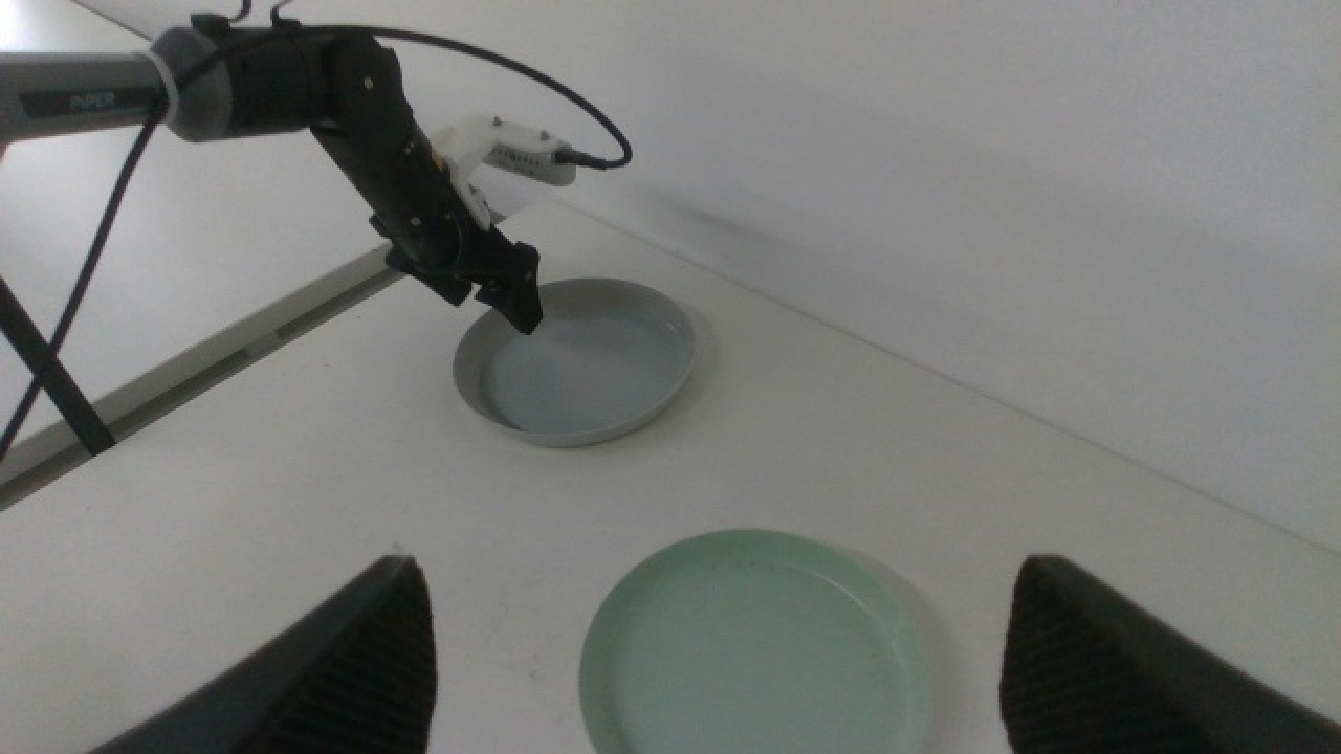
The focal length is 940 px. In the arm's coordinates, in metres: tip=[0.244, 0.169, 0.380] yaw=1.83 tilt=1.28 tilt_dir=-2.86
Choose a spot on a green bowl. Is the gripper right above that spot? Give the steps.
Green bowl: at (757, 641)
Where the gripper would land: below the image
Gap right in the image ≈ 0.020 m
Gap up in the image ≈ 0.266 m
Image right, in the arm's axes = (cos(yaw), sin(yaw)) = (cos(1.83), sin(1.83)) = (-0.256, 0.967)
Image up, in the arm's axes = (-sin(yaw), cos(yaw)) = (-0.967, -0.256)
Move = gap right · image right + gap up · image up = 0.020 · (-0.256, 0.967) + 0.266 · (-0.967, -0.256) = (-0.262, -0.049) m
New position = tip + move = (0.244, 0.169) + (-0.262, -0.049) = (-0.018, 0.120) m
Length of the move = √((-0.262)² + (-0.049)²) = 0.267 m
Lined up (within 0.02 m)? 0.267 ≥ 0.02, so no
